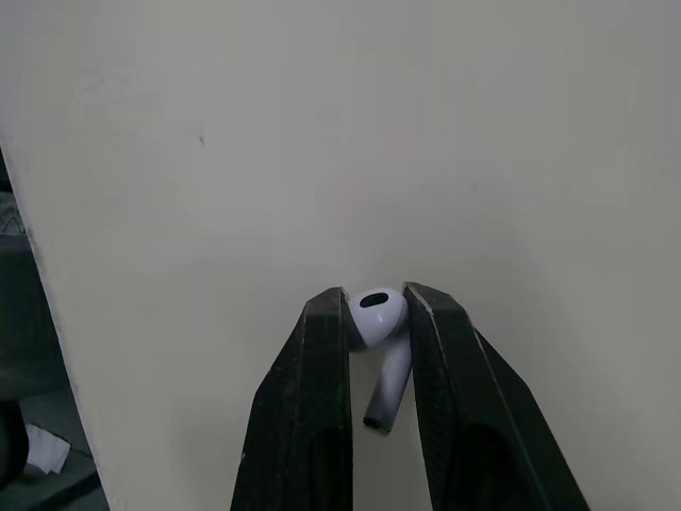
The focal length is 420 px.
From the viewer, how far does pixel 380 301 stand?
0.099 m

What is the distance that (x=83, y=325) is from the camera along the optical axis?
0.353 feet

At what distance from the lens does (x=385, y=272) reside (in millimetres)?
105

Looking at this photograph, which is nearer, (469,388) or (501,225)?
(469,388)

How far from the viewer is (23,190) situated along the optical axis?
0.377ft

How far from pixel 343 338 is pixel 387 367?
0.88 inches

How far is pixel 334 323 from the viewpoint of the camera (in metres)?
0.076

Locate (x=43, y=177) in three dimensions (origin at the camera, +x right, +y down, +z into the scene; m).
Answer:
(-0.084, -0.022, 0.115)

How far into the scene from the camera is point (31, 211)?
114mm

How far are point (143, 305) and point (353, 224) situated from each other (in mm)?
58

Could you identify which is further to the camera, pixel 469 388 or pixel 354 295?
pixel 354 295

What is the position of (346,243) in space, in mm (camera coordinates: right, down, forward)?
(1, -4, 107)

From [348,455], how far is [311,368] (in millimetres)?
14

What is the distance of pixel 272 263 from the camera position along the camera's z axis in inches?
4.18

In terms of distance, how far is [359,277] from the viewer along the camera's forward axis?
0.343 feet

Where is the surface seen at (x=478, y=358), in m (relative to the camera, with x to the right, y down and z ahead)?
(0.022, 0.017, 0.068)

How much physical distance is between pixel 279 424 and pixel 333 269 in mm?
48

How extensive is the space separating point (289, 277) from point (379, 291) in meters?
0.023

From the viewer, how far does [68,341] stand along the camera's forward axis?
0.107m

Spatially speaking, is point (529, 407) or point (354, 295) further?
point (354, 295)

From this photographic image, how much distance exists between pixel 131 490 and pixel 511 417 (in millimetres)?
89
